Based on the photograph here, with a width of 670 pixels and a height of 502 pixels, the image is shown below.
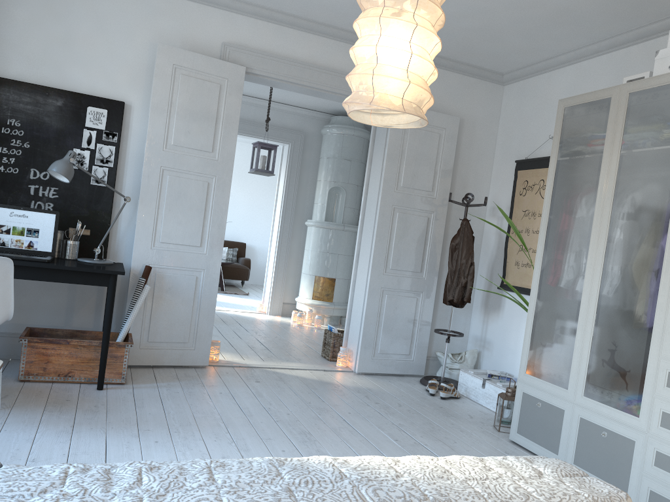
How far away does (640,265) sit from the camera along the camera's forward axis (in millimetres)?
4916

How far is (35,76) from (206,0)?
1332 millimetres

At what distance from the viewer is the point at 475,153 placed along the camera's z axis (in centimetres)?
533

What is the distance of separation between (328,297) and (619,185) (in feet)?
11.9

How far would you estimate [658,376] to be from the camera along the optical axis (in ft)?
9.11

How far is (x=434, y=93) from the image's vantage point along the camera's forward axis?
202 inches

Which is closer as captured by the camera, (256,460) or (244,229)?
(256,460)

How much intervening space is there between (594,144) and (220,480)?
5736mm

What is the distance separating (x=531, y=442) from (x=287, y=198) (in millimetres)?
5051

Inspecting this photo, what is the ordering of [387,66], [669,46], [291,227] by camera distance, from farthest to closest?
[291,227]
[669,46]
[387,66]

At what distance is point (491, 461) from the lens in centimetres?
155

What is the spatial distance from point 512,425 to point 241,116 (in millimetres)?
5382

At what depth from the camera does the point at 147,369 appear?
4.26 m

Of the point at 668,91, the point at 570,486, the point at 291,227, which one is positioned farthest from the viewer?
the point at 291,227

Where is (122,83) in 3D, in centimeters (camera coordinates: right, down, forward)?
(-154, -129, 420)

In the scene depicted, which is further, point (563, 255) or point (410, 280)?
point (563, 255)

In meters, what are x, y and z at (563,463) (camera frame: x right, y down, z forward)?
(0.62, 0.55, 1.59)

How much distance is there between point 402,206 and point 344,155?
8.83 feet

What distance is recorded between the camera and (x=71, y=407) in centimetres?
325

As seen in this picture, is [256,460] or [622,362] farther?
[622,362]

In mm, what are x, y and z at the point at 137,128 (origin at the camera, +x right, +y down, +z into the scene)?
(-1454, -980, 4262)

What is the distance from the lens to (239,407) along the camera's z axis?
12.0 feet

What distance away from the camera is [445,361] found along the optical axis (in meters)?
4.99
